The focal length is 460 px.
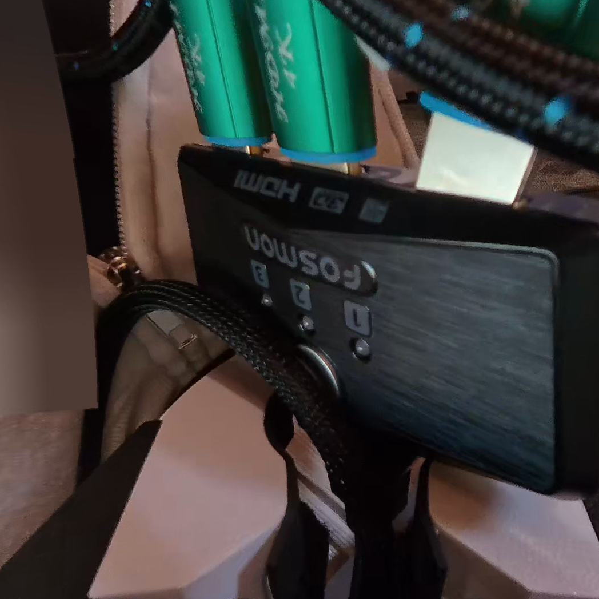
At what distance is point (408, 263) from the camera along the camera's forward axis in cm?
6.3

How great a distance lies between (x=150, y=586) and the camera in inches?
2.43

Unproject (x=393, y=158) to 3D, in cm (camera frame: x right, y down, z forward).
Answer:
(3.8, -5.2, 18.1)

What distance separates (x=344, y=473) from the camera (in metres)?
0.08

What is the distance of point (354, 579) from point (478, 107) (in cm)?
8.5

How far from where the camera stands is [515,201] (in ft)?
0.18

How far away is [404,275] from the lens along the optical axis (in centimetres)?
6.4

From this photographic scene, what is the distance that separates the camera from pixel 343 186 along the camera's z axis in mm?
72

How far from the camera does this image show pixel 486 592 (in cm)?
5.7

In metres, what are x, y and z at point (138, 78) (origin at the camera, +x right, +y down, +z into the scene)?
(-0.037, -0.052, 0.128)

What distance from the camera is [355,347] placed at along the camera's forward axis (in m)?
0.08

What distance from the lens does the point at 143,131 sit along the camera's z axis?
0.425 feet

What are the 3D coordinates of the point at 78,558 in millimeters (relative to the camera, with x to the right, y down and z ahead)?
(-31, 38, 67)
